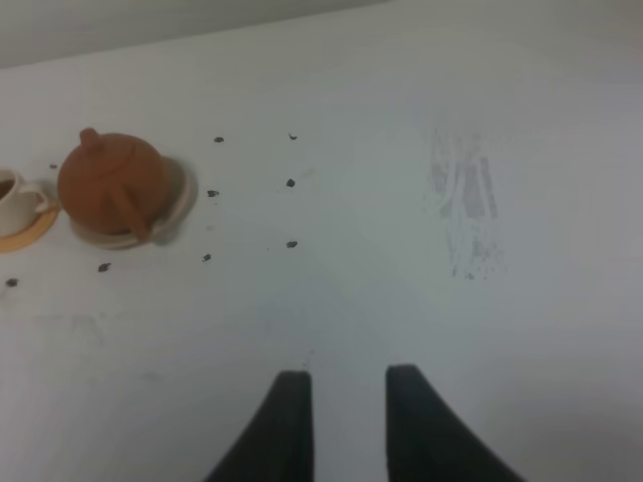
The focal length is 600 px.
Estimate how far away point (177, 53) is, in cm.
70.1
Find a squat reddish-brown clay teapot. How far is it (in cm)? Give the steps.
Location: (115, 176)
Edges: (105, 233), (123, 135)
Size in pixels = sqrt((123 - 105)**2 + (233 - 135)**2) = 100 px
Physical size ~ 8.3 cm
Distance = focal length * physical size / size in pixels = 600 * 8.3 / 100 = 49.8 cm
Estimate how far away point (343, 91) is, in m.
0.592
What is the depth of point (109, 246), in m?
0.516
